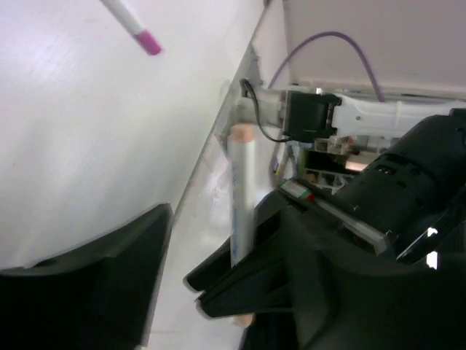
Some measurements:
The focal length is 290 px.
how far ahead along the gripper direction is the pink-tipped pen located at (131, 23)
About 18cm
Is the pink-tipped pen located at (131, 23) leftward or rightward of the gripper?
Left
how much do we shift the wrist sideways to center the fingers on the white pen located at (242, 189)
1cm to the right
